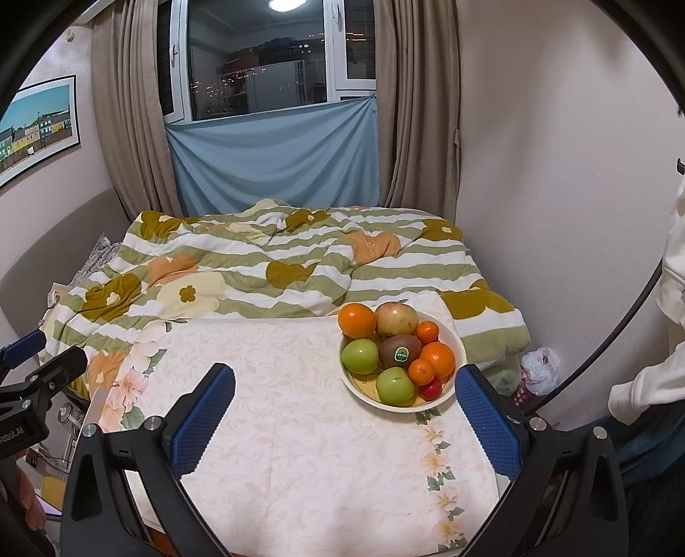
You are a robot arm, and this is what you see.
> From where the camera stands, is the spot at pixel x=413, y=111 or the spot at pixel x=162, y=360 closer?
The spot at pixel x=162, y=360.
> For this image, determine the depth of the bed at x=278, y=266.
34.4 in.
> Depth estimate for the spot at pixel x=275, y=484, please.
10.1 in.
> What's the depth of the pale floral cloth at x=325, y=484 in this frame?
10.2 in.
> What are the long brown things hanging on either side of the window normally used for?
Covering the window
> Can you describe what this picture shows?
A gripper with blue pads reaches toward a table with a floral cloth and a bowl of fruit, with a bed and a window behind it.
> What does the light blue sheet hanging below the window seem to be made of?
Fabric
